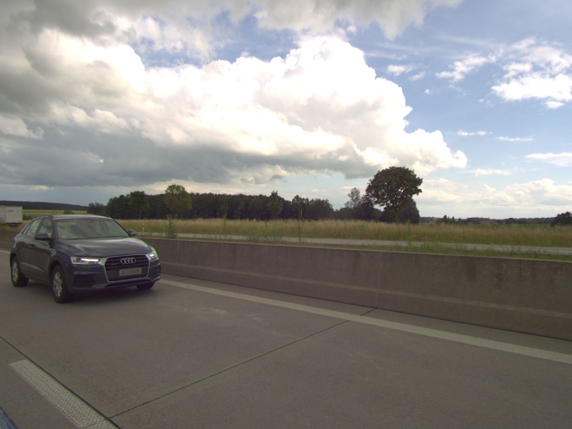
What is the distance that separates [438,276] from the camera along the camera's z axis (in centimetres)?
555

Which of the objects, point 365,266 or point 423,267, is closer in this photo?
point 423,267

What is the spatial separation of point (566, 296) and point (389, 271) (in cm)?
226

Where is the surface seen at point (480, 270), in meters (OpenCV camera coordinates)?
(2.67, 0.74, 5.20)

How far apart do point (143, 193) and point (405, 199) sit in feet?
175

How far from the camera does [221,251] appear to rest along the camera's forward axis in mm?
8790

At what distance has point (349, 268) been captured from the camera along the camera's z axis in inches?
257

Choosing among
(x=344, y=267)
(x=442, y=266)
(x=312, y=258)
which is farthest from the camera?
(x=312, y=258)

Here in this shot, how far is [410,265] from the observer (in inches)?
231

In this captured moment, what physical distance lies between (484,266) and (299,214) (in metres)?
3.48

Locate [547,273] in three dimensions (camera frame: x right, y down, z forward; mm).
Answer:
(3257, 719, 4726)

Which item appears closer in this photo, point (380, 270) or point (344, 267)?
point (380, 270)

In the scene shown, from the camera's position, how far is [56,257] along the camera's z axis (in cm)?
904

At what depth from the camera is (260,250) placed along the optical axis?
26.2ft

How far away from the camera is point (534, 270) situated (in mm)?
4801

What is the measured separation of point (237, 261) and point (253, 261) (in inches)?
19.6

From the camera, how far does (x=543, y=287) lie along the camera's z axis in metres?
4.75

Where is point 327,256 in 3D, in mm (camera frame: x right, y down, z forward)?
(759, 751, 6889)

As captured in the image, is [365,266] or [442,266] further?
[365,266]

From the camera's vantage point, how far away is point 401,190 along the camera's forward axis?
123ft

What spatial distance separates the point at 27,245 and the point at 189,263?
3739 mm

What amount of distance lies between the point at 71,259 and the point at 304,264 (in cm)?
598

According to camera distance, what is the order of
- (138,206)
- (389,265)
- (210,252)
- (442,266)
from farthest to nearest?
(138,206)
(210,252)
(389,265)
(442,266)
